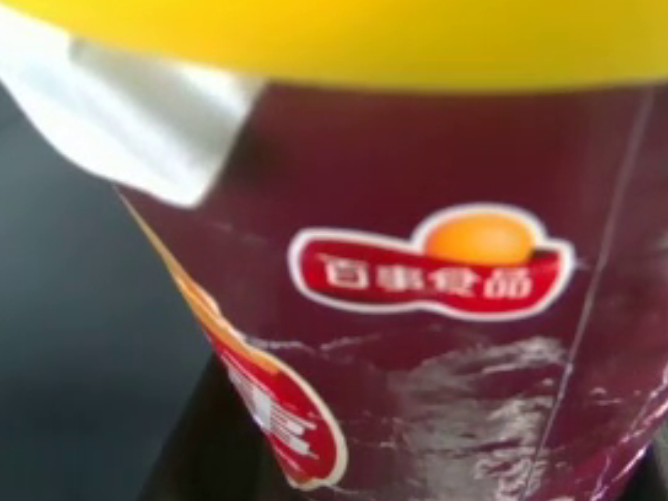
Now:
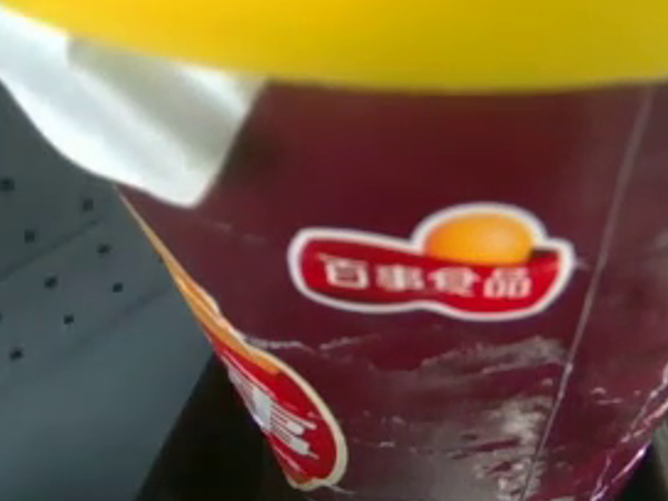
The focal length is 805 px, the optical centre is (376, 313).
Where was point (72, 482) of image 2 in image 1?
[16, 245]
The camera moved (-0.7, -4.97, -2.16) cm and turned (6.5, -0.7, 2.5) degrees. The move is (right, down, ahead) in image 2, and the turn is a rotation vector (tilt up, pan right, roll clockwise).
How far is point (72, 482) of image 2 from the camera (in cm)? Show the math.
Same point in image 1: (16, 245)
Lens distortion: small
Corrected for the turn = (16, 245) rotated by (-6.5, 0.7, -2.5) degrees = (28, 352)
Shift in y = 352 - 482 = -130 px
Pixels from centre = 352 - 313 = 39 px
Depth = (focal length * move down - pixels from centre * move ahead) / shift = (805 * (-4.97) - 39 * (-2.16)) / (-130) = (-4000.85 - (-84.24)) / (-130) = -3916.61 / (-130) = 30.1 cm
